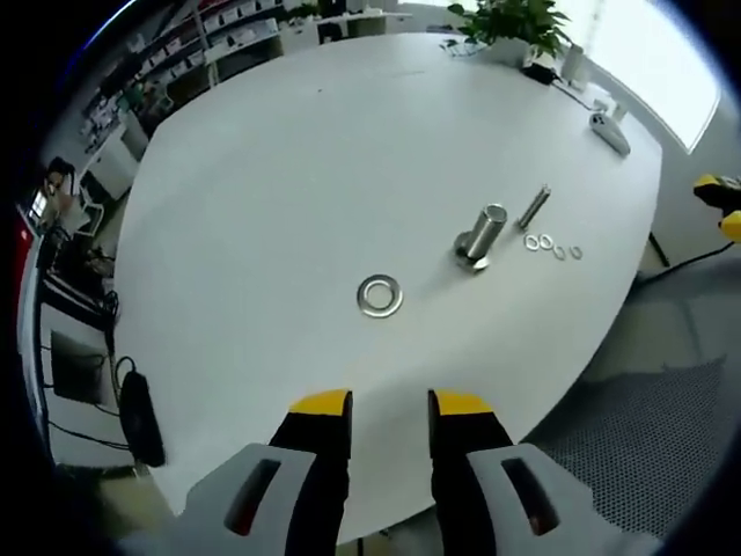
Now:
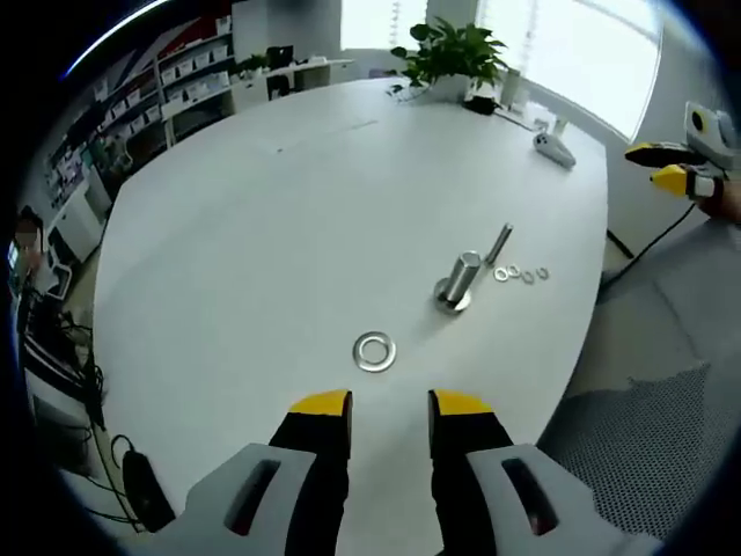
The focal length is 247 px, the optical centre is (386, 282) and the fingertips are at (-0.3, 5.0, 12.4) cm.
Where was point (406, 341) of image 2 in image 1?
[416, 291]
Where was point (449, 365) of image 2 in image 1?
[459, 325]
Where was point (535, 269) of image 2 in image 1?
[569, 246]
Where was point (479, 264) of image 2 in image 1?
[505, 221]
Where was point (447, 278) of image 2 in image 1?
[469, 232]
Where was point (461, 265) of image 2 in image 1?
[484, 219]
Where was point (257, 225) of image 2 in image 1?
[286, 162]
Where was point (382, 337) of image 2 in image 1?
[390, 282]
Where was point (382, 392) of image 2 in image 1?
[384, 339]
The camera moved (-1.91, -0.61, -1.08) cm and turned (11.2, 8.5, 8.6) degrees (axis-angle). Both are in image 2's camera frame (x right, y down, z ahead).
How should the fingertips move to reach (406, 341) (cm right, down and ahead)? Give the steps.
Same point in image 1: (416, 291)
Lens distortion: small
Without the rotation = (416, 291) rotated by (-11.2, -8.5, -8.6) degrees = (384, 338)
Shift in x = 384 - 406 = -22 px
Pixels from centre = 384 - 386 = -2 px
Depth = (focal length · move right - pixels from centre · move ahead) / shift = (247 · (-1.91) - (-2) · (-1.08)) / (-22) = (-471.77 - 2.16) / (-22) = -473.93 / (-22) = 21.5 cm
Right of the camera = (x - centre x) · depth / focal length = (406 - 386) · 21.5 / 247 = 1.7 cm
Down from the camera = (y - centre y) · depth / focal length = (341 - 282) · 21.5 / 247 = 5.1 cm
Offset = (right, down, depth) - fingertips = (1.7, 5.1, 21.5) - (-0.3, 5.0, 12.4) = (2.0, 0.1, 9.1) cm
Would the fingertips close on that exact spot? no
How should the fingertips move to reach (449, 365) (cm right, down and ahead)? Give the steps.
Same point in image 1: (459, 325)
Lens distortion: too large to triangulate
Depth by eye ≈ 20.3 cm
Right of the camera ≈ 5.5 cm
Down from the camera ≈ 7.2 cm
Offset = (right, down, depth) - fingertips = (5.5, 7.2, 20.3) - (-0.3, 5.0, 12.4) = (5.8, 2.2, 7.9) cm
Would the fingertips close on that exact spot? no
